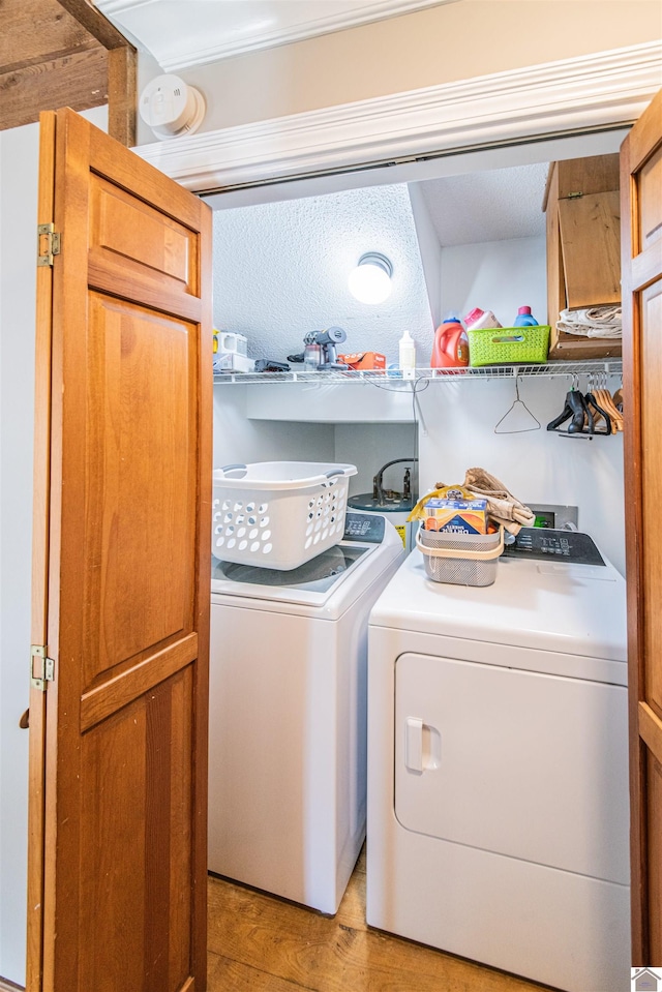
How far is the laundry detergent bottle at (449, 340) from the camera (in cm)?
204.7
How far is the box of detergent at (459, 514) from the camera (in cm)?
156.3
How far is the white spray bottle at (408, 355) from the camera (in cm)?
214.8
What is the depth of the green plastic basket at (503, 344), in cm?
185.2
